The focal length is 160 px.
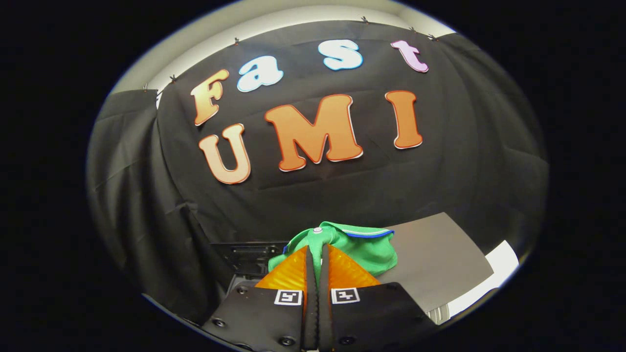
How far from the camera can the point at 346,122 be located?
624 mm

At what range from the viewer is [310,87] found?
0.578 metres

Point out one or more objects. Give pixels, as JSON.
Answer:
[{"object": "green shirt", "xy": [364, 244]}]

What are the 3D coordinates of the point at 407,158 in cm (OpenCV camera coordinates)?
(42.8, -10.8, 65.6)

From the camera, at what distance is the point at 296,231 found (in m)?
0.839

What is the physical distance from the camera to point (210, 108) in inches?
24.71

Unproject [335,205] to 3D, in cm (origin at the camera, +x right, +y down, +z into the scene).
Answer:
(9.0, 15.1, 76.5)

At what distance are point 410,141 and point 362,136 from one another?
0.241 metres

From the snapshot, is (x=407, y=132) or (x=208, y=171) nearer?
(x=407, y=132)

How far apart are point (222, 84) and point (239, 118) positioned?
11.70 inches

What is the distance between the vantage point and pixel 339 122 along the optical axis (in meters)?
0.626

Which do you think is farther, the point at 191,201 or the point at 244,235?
the point at 244,235

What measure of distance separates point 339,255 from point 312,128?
0.617m

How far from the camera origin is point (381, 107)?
0.586m

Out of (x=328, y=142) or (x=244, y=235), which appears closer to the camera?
(x=328, y=142)

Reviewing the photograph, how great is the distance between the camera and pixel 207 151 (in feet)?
2.341

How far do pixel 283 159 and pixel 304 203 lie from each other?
0.866 ft

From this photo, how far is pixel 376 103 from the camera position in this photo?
1.905 ft
